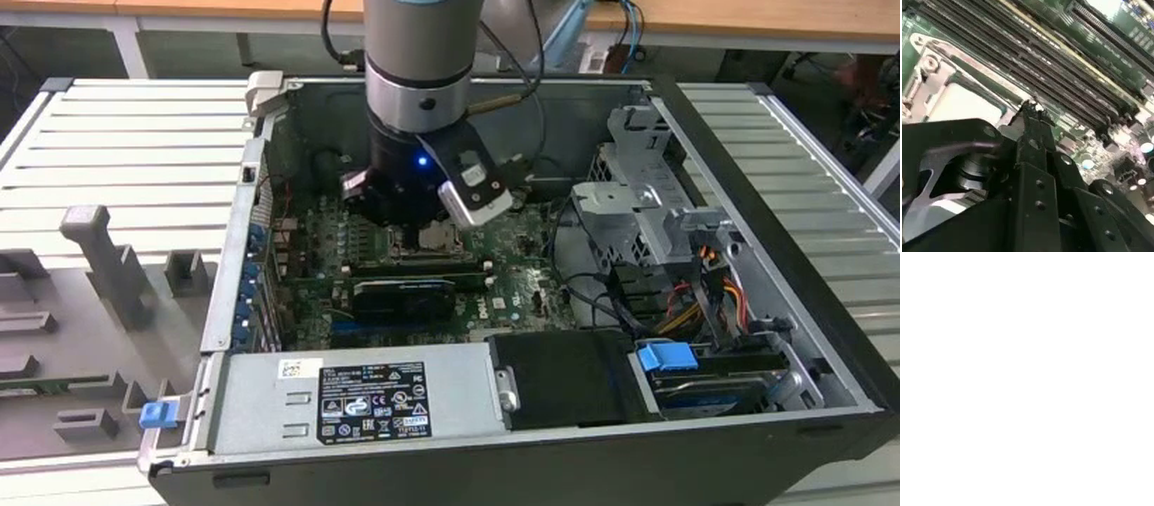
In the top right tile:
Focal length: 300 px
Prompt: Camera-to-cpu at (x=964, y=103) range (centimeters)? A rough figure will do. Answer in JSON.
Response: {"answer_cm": 19}

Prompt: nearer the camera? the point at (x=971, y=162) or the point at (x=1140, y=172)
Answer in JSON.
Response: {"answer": "point at (x=971, y=162)"}

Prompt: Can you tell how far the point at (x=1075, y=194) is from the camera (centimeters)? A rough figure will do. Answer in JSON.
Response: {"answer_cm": 10}

